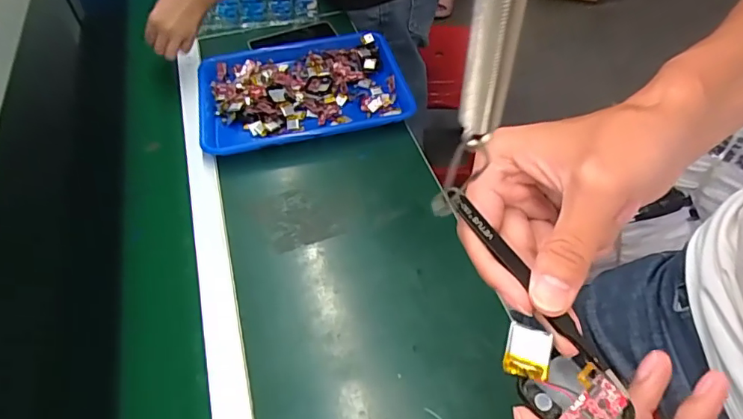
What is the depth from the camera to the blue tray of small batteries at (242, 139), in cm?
84.9
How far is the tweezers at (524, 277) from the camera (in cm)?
23.4
